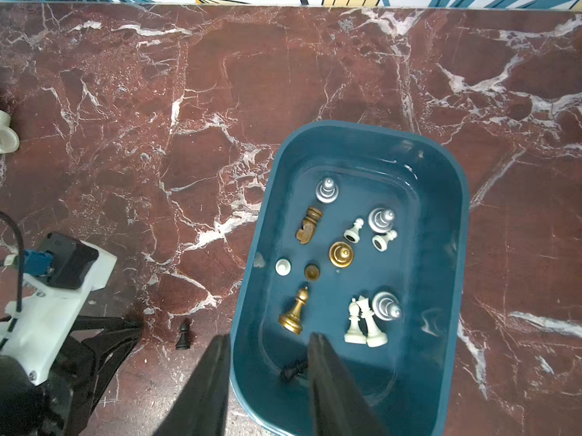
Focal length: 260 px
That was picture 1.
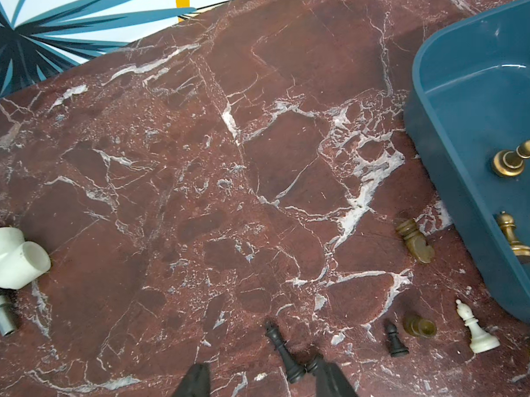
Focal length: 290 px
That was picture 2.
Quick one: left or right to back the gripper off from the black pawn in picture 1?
right
